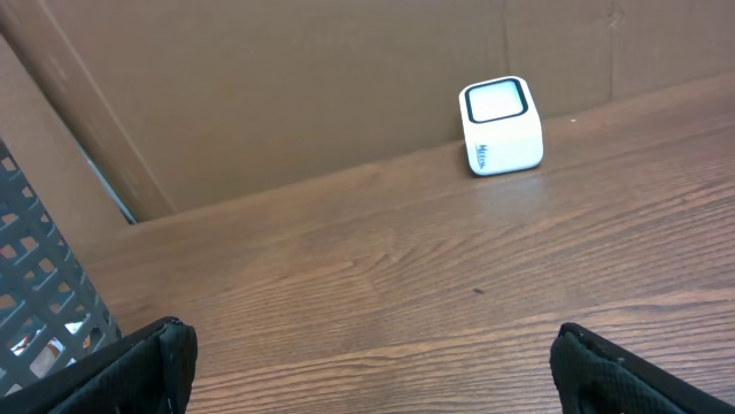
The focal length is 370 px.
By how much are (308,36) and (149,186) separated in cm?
43.5

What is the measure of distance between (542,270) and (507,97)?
25.9cm

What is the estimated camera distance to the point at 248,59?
22.82 inches

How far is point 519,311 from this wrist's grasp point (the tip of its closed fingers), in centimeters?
23.7

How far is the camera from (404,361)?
285 millimetres

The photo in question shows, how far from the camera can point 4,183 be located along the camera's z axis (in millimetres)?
253

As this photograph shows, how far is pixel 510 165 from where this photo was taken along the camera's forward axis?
18.30 inches

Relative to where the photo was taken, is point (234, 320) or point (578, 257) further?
point (234, 320)

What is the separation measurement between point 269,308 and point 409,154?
0.34 metres

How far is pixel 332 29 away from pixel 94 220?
571 millimetres

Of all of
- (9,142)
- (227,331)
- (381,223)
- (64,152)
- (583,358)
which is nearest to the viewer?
(583,358)

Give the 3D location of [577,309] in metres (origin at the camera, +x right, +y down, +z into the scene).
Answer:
(0.157, 0.077, 0.280)

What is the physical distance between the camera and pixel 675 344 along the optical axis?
238 mm

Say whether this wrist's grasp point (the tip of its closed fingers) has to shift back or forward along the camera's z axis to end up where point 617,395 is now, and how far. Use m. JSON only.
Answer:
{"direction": "back", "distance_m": 0.023}

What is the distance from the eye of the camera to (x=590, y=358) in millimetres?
80

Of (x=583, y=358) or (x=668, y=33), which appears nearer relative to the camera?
(x=583, y=358)

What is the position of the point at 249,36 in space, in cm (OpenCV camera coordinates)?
(-18.1, -26.0, 56.2)

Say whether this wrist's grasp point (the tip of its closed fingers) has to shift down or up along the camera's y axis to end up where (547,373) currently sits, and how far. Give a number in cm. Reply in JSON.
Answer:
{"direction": "down", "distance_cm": 7.6}

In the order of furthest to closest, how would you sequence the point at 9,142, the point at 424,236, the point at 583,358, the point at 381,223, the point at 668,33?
the point at 9,142 → the point at 668,33 → the point at 381,223 → the point at 424,236 → the point at 583,358

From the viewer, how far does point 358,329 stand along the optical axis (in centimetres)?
32.6

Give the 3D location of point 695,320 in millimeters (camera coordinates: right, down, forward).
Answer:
(219, 75, 248)

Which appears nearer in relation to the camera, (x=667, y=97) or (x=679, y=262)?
(x=679, y=262)

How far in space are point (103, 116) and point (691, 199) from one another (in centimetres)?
84.4

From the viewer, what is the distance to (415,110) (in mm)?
602

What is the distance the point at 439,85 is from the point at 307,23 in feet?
0.71

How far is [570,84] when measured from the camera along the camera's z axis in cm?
56.2

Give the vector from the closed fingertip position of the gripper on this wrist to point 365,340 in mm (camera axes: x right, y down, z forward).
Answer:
(-2, 77, 217)
